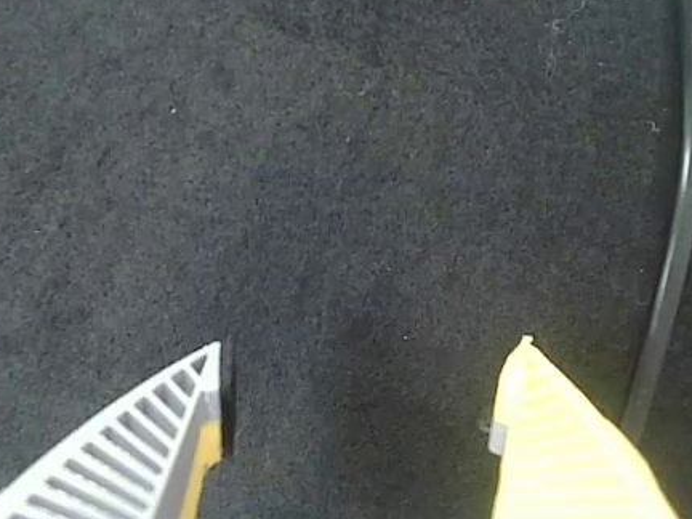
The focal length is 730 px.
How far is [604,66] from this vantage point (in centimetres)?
17.8

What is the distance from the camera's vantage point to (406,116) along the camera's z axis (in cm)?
17.2

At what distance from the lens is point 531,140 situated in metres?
0.174

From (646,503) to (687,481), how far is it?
8.6 centimetres

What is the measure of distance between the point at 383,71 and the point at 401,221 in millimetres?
36

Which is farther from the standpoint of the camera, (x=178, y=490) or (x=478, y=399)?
(x=478, y=399)

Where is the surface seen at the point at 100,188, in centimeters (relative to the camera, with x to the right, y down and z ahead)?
(-5.7, -1.6, 16.3)

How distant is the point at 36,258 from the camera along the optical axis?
160mm

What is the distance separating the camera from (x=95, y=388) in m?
0.158

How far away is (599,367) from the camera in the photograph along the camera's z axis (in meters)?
0.170

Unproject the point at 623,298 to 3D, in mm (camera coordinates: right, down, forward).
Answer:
(62, 9, 172)

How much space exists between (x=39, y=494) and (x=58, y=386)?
75mm

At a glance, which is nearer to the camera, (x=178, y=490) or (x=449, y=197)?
(x=178, y=490)

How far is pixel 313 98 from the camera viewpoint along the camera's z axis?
0.559ft

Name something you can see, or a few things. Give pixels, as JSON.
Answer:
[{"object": "black cord", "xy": [683, 185]}]

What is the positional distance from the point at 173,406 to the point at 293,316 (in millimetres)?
56

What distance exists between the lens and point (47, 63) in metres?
0.166
